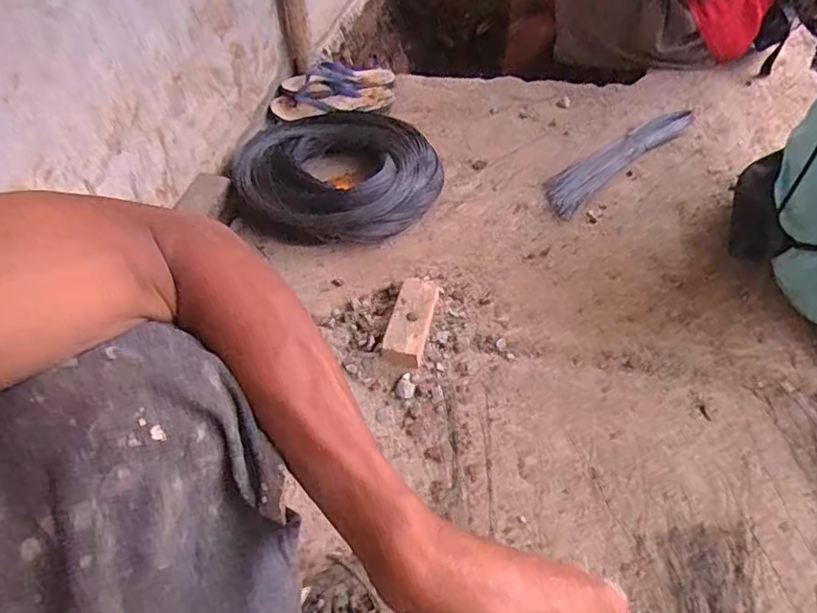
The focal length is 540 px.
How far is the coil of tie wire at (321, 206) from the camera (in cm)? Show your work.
Endpoints: (226, 171), (444, 173)
True size: about 41.1 cm
Size in pixels = sqrt((444 - 226)^2 + (173 - 171)^2) = 218 px
Depth = focal length * true size / size in pixels = 540 * 41.1 / 218 = 101.8 cm
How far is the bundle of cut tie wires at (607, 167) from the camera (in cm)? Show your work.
Endpoints: (553, 212), (690, 109)
True size: about 33.3 cm
Size in pixels = sqrt((690 - 553)^2 + (212 - 109)^2) = 171 px
Depth = focal length * true size / size in pixels = 540 * 33.3 / 171 = 105.2 cm
